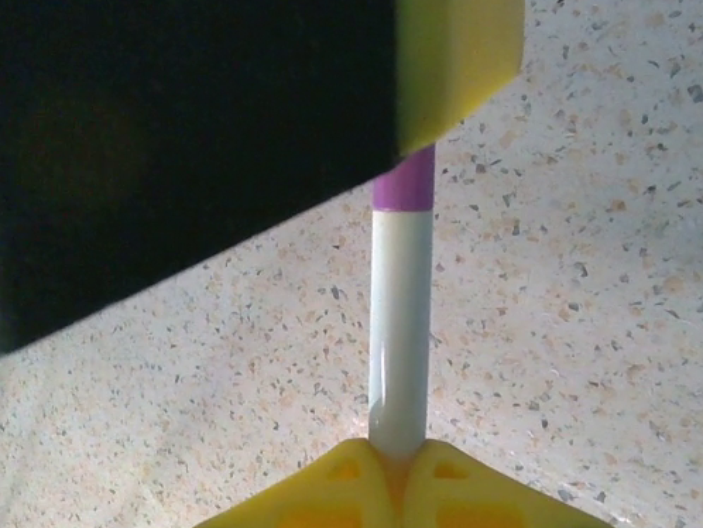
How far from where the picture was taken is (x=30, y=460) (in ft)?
1.080

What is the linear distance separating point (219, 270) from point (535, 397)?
135 mm

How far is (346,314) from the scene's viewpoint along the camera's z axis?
0.194 metres

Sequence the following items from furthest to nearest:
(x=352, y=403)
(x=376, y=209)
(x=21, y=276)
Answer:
(x=352, y=403)
(x=376, y=209)
(x=21, y=276)

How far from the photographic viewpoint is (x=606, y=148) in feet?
0.469

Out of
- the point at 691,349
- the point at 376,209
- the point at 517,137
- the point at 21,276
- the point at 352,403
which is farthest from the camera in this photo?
the point at 352,403

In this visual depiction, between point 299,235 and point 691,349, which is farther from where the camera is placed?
point 299,235

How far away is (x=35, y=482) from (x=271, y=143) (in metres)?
0.359

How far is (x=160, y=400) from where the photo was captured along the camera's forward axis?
257mm

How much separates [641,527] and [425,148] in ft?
0.418

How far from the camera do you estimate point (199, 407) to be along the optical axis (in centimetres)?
24.1

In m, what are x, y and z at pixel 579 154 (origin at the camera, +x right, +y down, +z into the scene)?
(0.062, -0.030, 0.147)

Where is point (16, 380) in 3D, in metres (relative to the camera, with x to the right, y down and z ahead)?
(-0.195, 0.068, 0.334)

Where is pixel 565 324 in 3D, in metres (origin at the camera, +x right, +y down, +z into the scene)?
(0.060, 0.017, 0.151)

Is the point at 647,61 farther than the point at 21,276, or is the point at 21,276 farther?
the point at 647,61

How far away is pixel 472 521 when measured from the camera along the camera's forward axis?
7.0 cm

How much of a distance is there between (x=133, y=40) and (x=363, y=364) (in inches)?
6.44

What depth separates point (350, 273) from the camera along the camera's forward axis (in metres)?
0.192

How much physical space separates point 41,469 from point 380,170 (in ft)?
1.151

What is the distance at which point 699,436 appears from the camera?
5.22 inches

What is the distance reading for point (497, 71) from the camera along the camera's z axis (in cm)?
6.0

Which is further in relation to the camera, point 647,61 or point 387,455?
point 647,61
